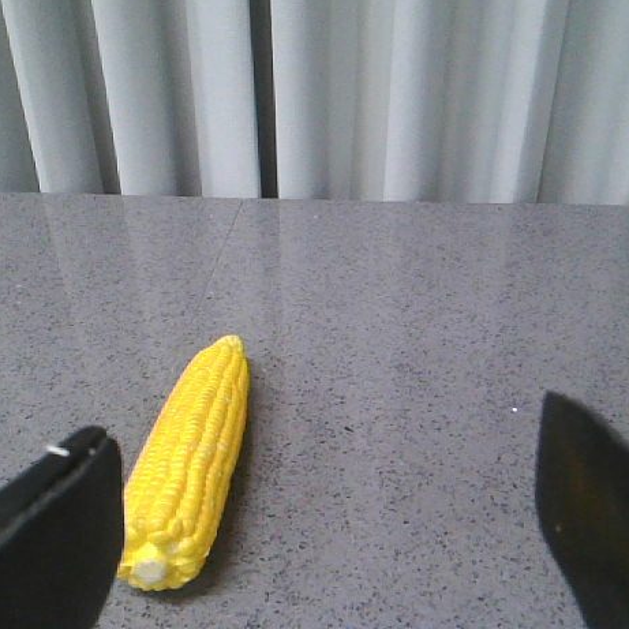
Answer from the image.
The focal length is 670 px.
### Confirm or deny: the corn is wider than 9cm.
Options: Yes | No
No

